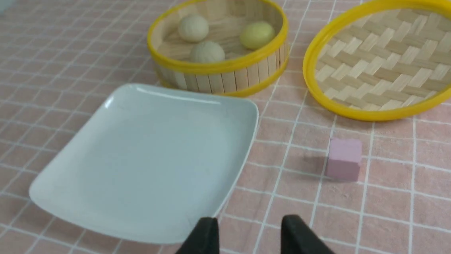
1. Does the small pink cube stretch wider than 8.1 cm? Return a boolean.
false
2. What's the 3D distance the yellow bun near (258,32) to the white plate near (142,174)? Reply in plain English.
The distance from the yellow bun near (258,32) to the white plate near (142,174) is 28.0 cm.
